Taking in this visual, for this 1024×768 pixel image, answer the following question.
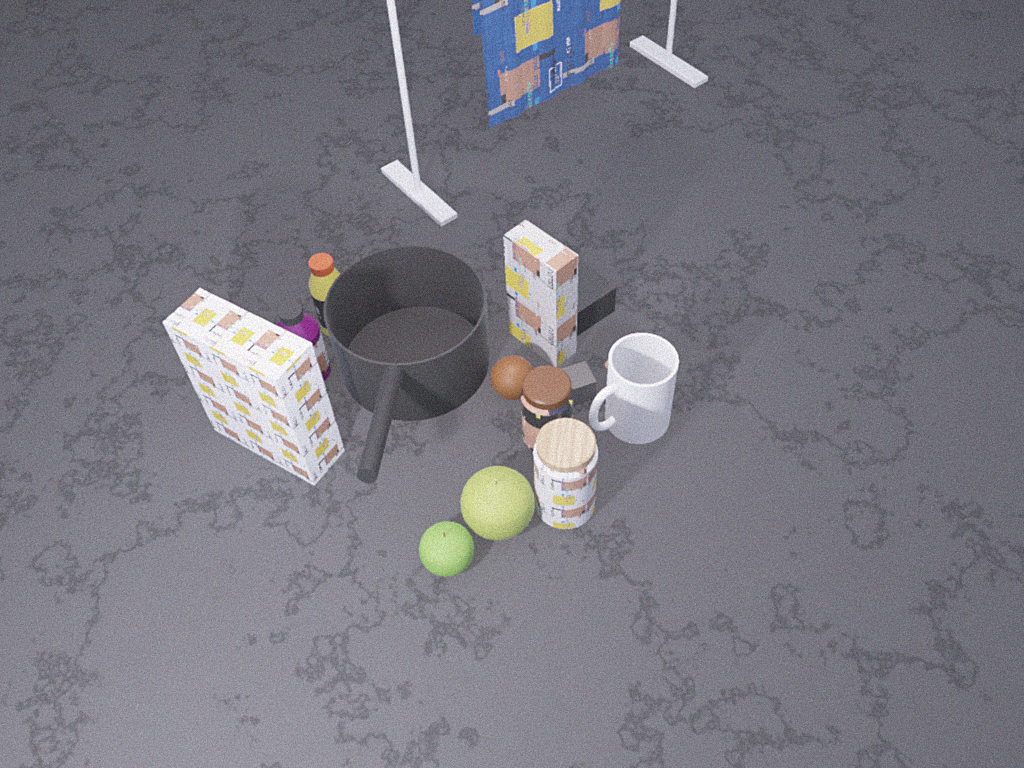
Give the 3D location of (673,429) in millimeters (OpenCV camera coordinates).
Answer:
(199, 56, 1203)

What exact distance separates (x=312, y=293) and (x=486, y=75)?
42.0cm

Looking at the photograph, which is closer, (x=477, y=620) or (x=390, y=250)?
(x=477, y=620)

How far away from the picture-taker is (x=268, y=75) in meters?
1.693

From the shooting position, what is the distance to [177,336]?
1.073 m

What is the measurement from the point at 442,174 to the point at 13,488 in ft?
2.458

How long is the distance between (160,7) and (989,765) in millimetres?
1800

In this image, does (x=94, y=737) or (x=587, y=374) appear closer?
(x=94, y=737)

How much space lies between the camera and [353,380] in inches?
47.24

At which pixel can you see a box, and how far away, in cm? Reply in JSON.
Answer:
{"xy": [541, 292], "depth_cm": 118.3}

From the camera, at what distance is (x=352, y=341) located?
1305 mm

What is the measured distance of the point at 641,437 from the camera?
118.1 cm

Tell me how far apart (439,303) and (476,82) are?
52.3 cm

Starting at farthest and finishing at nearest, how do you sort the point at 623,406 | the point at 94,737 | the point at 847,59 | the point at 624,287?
the point at 847,59, the point at 624,287, the point at 623,406, the point at 94,737

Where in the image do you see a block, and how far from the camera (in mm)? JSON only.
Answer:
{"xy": [581, 383], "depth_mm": 1207}

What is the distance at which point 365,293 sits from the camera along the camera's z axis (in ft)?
4.215

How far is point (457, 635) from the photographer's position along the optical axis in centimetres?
104.8

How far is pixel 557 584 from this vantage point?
108.1 centimetres

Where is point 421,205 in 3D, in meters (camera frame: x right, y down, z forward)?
(-0.135, -0.267, 1.460)
